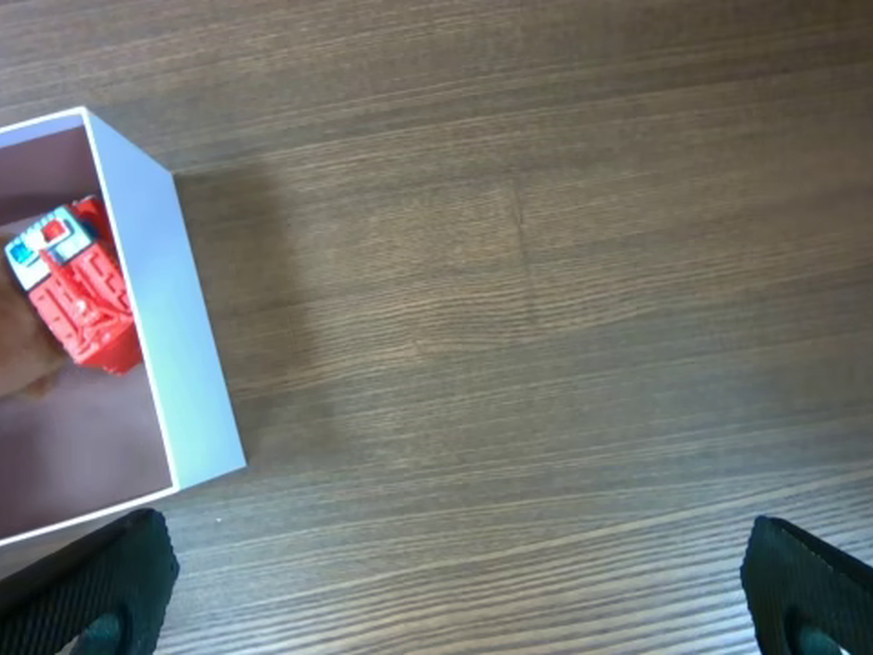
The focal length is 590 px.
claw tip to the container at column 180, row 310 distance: 28.3 centimeters.
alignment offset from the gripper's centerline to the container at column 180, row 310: Left by 15.5 centimeters, down by 5.7 centimeters.
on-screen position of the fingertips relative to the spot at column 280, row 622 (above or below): Above.
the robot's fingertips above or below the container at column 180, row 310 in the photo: Below.
